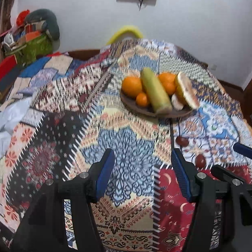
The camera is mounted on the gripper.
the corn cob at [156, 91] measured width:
4 centimetres
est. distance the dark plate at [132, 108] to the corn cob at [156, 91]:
7 centimetres
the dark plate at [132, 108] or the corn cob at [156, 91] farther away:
The dark plate
